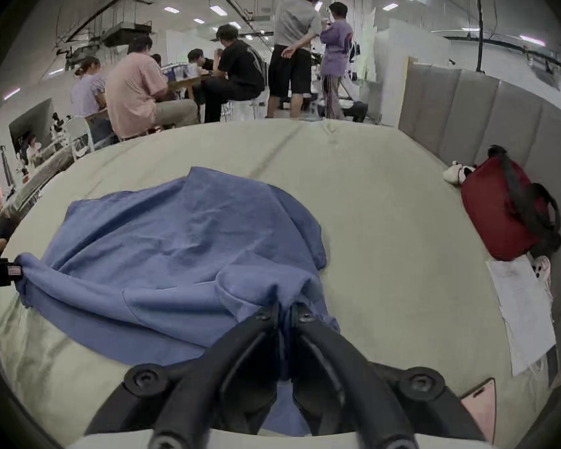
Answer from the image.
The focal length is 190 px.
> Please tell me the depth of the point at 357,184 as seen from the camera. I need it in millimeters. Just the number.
352
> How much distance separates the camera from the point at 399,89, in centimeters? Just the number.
185.1
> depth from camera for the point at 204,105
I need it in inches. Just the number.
64.7
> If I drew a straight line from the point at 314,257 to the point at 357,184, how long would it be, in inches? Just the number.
8.3
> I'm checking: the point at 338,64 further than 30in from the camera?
yes
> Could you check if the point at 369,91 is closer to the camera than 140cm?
no
